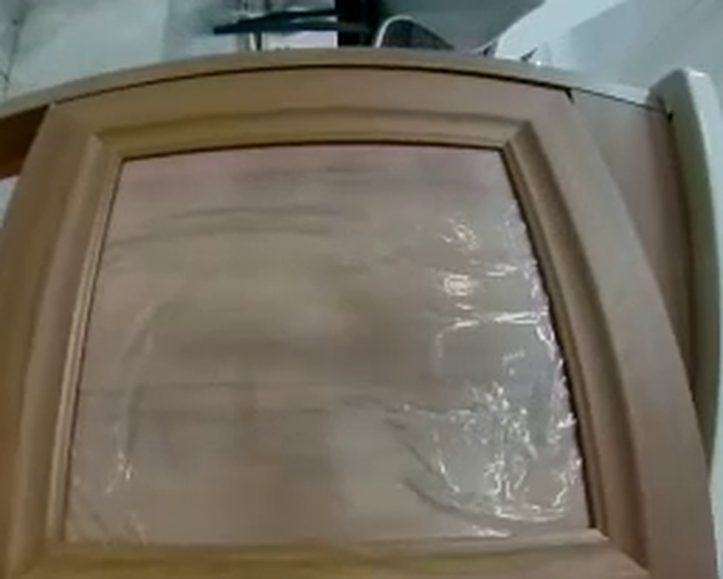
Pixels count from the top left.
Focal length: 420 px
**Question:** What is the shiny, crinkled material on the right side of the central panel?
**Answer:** Clear plastic film

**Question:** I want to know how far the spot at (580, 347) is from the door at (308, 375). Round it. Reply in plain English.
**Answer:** It comes to 10 cm.

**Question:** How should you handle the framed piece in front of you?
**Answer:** Hold it gently by its solid frame so you don't scratch the wood or tear the covering.

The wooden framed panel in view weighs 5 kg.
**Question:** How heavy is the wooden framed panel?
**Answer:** 5 kg

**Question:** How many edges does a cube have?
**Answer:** A cube has twelve edges.

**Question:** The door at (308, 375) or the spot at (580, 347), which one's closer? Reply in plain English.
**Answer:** The closer one is the door at (308, 375).

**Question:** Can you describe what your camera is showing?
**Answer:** A wooden framed panel, like a cabinet door, fills most of the view, with shiny, wrinkled clear plastic film over its center and a pale, cluttered area behind it.

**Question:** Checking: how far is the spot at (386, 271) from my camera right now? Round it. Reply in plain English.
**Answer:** Looks like 16 cm.

